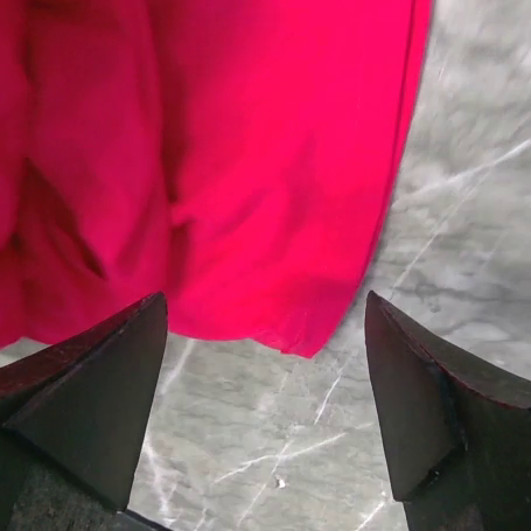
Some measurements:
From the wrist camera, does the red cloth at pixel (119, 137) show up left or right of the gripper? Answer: left
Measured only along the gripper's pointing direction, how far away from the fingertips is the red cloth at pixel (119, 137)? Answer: around 74 mm
